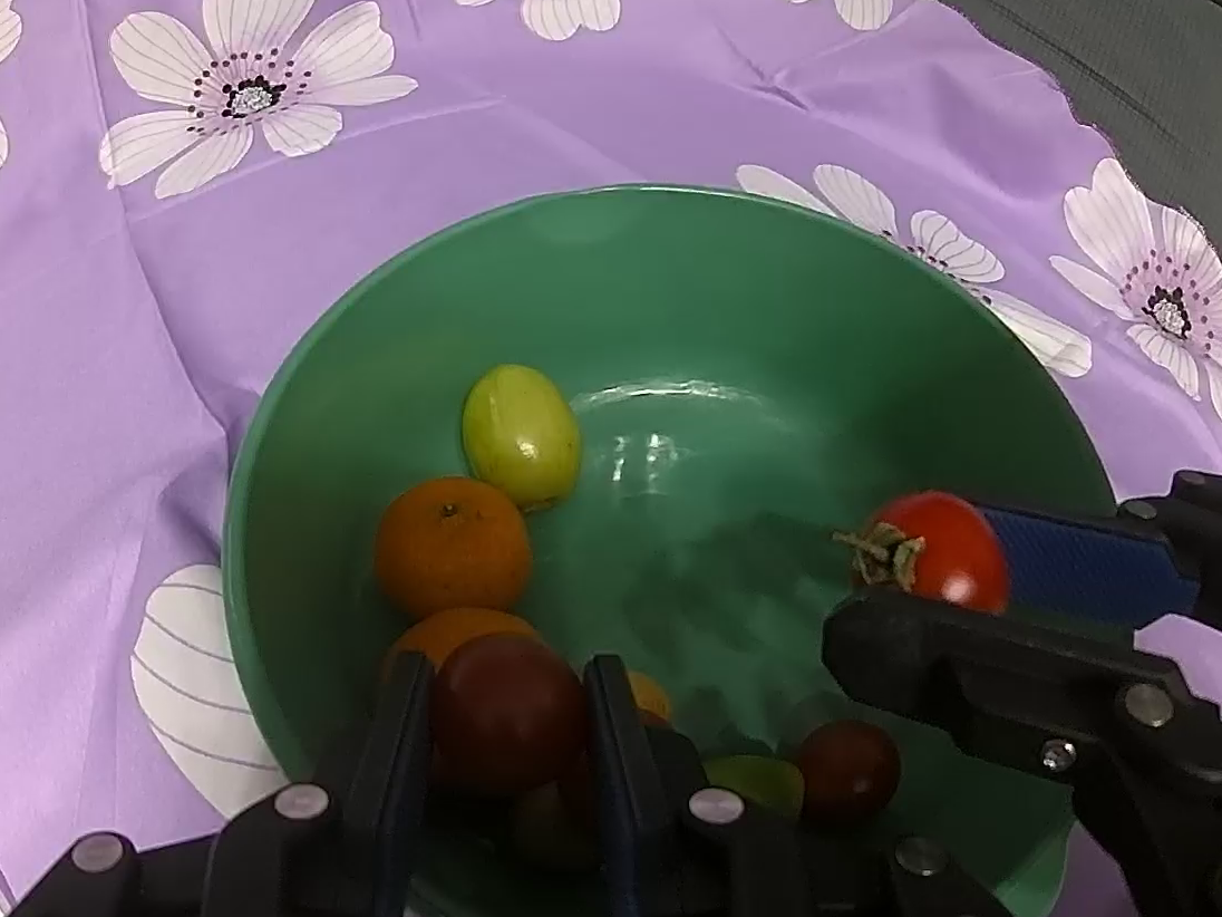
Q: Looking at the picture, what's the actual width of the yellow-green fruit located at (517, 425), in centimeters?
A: 3.4 cm
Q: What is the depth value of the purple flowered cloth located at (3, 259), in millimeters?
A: 315 mm
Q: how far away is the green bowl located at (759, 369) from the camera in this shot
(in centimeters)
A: 22.1 cm
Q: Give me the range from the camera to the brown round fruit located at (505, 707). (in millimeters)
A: 106 mm
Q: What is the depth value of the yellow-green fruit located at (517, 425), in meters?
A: 0.200 m
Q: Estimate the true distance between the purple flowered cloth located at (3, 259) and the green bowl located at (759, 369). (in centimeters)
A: 42.5 cm
